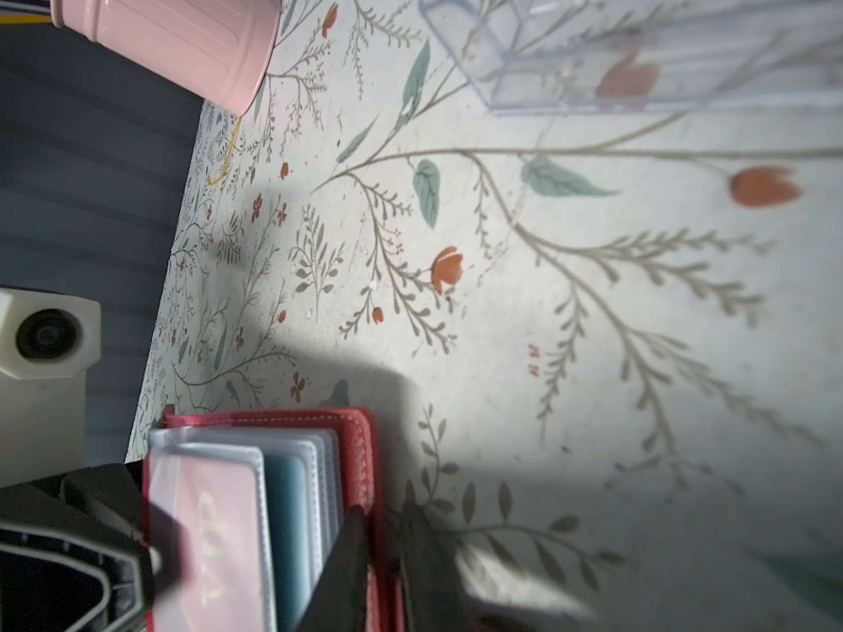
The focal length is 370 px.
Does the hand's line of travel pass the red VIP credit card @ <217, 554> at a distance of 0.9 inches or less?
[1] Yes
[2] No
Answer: [2]
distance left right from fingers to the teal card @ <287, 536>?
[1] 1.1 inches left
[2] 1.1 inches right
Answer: [1]
